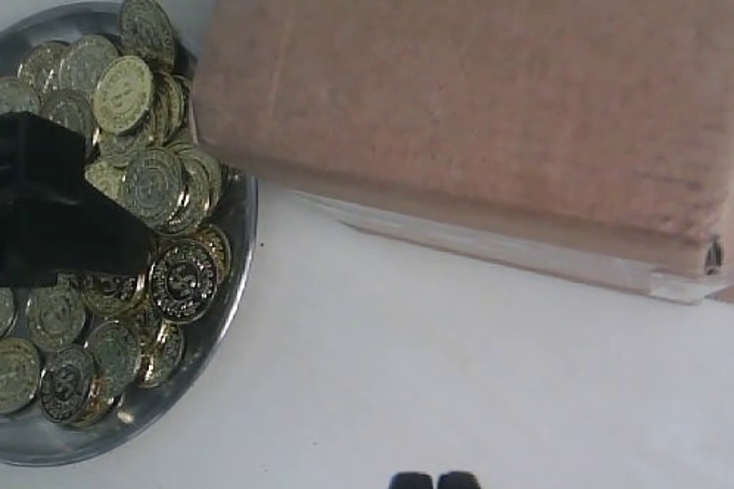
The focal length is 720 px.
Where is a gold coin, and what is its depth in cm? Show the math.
Pixel: (124, 95)
Opposite edges: (106, 130), (142, 59)
Size in pixels = √((142 - 106)² + (130 - 59)²) = 80 px
Real size ≈ 3.4 cm
Depth = focal length · real size / size in pixels = 720 · 3.4 / 80 = 30.6 cm
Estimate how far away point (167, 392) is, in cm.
29.2
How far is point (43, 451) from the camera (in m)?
0.306
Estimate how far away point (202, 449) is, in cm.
29.4
